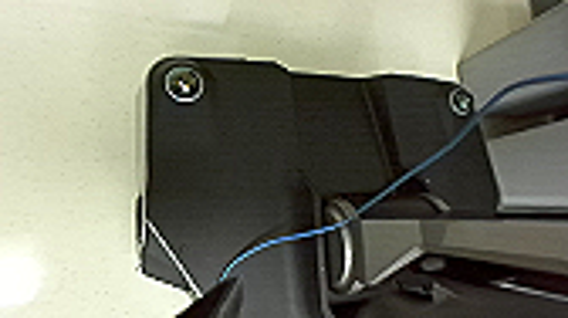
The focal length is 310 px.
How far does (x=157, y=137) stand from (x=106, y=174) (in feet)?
1.041

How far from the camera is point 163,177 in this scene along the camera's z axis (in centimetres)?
41.4

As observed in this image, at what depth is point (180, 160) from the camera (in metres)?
0.427

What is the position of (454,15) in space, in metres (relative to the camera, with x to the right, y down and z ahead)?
(0.609, -0.513, 1.092)

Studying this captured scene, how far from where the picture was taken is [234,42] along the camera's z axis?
2.636 feet

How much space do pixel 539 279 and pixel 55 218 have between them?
0.761 metres

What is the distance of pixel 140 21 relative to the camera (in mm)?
729

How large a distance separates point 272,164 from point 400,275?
0.224m

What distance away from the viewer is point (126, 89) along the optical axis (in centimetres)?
69.7

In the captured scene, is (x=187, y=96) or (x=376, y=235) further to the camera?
(x=187, y=96)

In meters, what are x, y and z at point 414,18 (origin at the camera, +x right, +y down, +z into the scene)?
(0.435, -0.470, 1.025)

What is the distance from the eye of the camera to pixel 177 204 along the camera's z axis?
0.410 metres

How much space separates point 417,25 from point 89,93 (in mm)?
990

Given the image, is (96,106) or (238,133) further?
(96,106)

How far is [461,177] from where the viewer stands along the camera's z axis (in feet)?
1.907

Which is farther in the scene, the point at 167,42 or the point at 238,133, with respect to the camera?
the point at 167,42

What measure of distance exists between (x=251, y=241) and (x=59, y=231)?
45.7 cm

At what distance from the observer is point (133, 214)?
2.170 ft

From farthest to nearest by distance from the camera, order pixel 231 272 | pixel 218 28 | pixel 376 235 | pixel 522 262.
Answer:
pixel 218 28, pixel 231 272, pixel 376 235, pixel 522 262

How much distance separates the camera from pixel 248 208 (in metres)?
0.429

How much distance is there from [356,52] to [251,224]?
708 mm

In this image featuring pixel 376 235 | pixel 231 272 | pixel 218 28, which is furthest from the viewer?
pixel 218 28

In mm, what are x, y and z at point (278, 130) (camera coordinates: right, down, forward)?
(-8, -44, 474)
